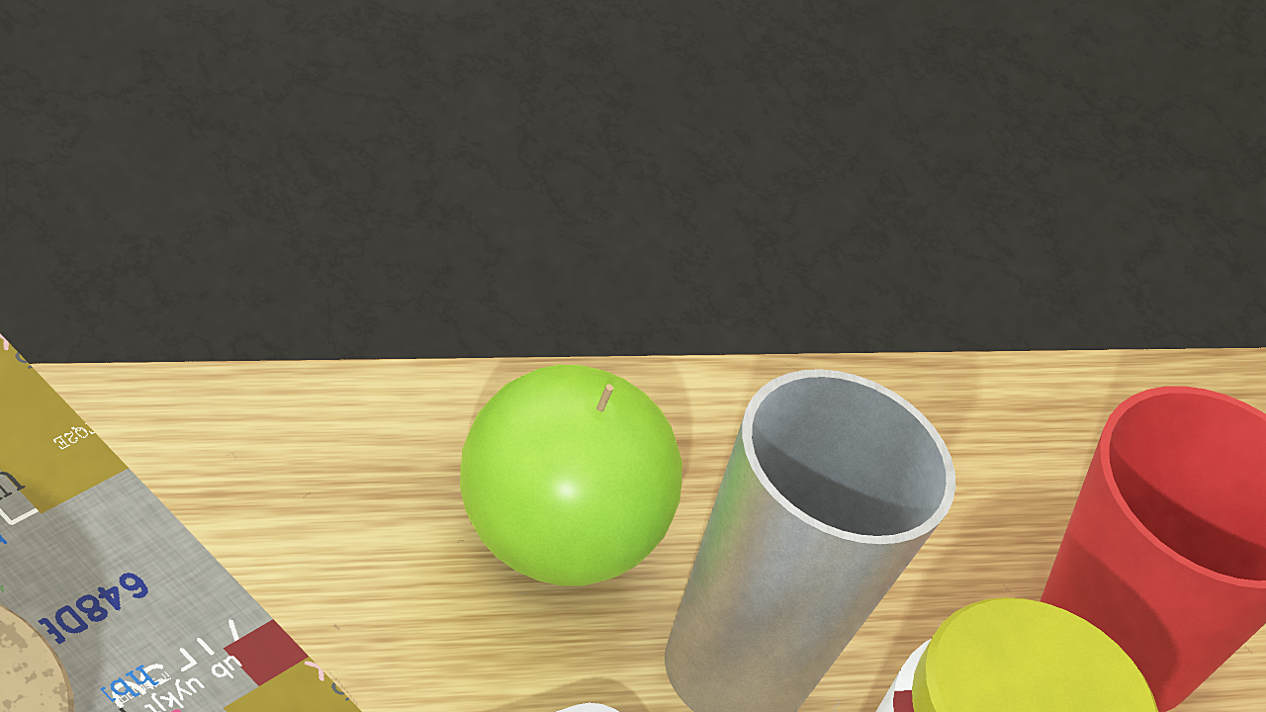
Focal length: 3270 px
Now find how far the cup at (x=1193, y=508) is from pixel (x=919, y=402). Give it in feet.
0.4 ft

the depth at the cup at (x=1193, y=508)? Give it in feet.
3.6 ft

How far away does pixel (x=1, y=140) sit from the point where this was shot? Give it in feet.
8.0 ft

